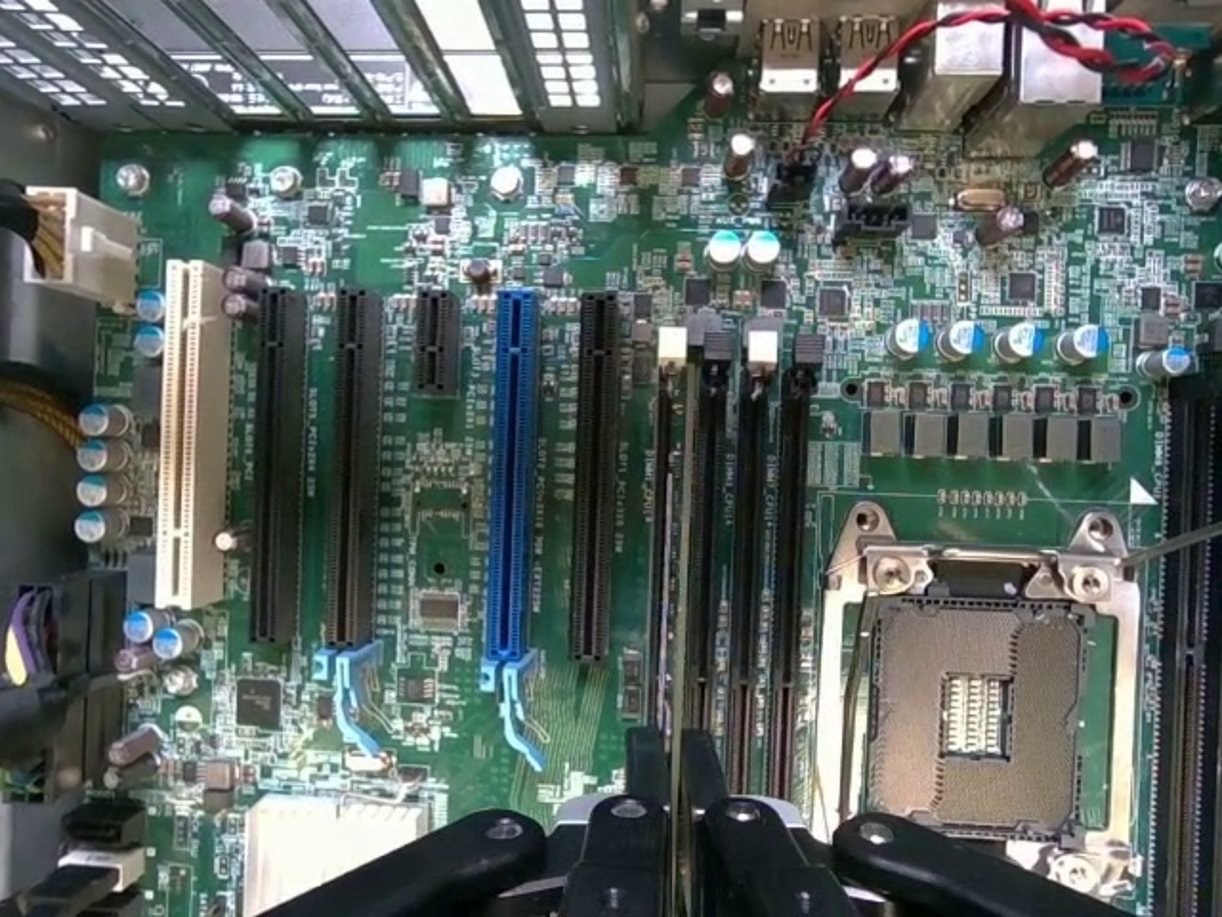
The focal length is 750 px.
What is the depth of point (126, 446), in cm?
19.7
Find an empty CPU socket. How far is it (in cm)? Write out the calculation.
Position in the image: (976, 707)
Endpoints: (974, 833), (979, 598)
Size in pixels = √((979 − 974)² + (833 − 598)²) = 235 px
Physical size ≈ 5.8 cm
Depth = focal length × physical size ÷ size in pixels = 750 × 5.8 ÷ 235 = 18.5 cm
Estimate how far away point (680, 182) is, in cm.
19.0
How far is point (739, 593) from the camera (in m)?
0.187
